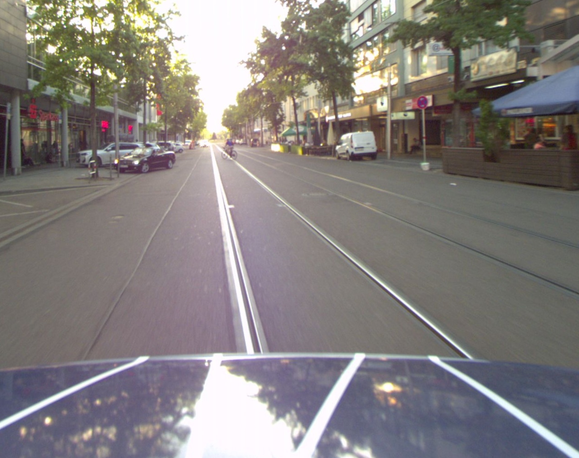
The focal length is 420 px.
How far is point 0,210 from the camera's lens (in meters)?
9.70

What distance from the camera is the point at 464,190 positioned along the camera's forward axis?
43.7 feet

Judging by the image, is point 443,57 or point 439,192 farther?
point 443,57

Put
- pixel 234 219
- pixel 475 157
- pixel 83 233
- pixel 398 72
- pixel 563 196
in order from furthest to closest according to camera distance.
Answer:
1. pixel 398 72
2. pixel 475 157
3. pixel 563 196
4. pixel 234 219
5. pixel 83 233

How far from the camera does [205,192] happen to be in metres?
13.0

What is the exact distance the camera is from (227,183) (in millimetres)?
15168

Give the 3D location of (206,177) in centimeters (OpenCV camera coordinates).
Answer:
(-361, -215, 1754)

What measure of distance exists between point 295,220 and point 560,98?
28.7 ft

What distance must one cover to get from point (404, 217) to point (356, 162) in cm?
1817

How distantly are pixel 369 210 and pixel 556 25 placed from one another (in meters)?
14.3

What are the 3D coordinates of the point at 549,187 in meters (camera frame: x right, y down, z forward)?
(6.72, -1.24, 12.47)

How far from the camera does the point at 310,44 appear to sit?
26674 millimetres

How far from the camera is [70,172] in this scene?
815 inches

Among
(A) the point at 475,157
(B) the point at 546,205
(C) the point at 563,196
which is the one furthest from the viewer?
(A) the point at 475,157

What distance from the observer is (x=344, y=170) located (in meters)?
20.5

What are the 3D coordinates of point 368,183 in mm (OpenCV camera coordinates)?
(2644, -1671, 15311)

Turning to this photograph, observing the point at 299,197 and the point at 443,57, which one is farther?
the point at 443,57

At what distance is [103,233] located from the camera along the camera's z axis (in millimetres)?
7585

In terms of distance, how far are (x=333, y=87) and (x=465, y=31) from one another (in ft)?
52.8

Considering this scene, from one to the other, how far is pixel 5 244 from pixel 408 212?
8.08 m

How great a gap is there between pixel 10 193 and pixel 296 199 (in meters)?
8.86

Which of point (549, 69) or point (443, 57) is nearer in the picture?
point (549, 69)

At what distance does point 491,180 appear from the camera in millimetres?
14716
